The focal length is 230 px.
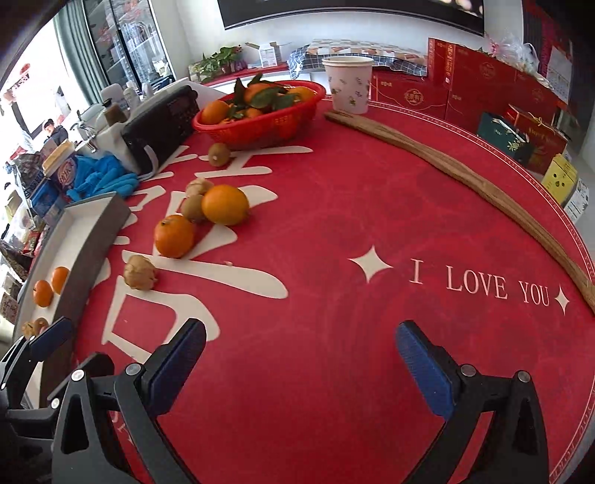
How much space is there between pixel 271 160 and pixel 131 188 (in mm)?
202

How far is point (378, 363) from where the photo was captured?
0.360 ft

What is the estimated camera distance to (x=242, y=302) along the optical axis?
14.2 centimetres

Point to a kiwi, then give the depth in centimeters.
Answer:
[193,207], 17.1 centimeters

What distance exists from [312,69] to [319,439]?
1.542 meters

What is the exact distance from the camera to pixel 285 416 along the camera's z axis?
100mm

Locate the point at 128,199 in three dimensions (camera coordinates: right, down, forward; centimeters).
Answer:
(-23.8, -7.6, 24.7)

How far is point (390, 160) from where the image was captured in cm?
20.5

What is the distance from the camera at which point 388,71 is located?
942mm

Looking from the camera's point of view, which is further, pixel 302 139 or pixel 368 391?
pixel 302 139

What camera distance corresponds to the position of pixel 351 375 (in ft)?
0.357

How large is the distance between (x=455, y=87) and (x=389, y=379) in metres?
1.336

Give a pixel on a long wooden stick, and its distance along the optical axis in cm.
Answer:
(465, 179), 16.9 cm

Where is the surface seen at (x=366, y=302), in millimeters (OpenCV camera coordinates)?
(40, 28, 131)

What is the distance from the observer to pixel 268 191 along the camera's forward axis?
0.198 metres

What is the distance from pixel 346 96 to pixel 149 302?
327 mm

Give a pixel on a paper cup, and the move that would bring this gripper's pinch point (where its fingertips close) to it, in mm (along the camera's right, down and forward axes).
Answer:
(350, 84), offset (64, -258, 104)

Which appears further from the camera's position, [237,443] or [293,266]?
[293,266]

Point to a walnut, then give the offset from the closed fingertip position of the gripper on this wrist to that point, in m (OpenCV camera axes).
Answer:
[140, 277], offset (-0.124, -0.019, 0.016)

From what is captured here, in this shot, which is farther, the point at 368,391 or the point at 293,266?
the point at 293,266

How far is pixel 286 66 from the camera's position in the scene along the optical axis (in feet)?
3.732

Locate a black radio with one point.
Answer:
[160,119]
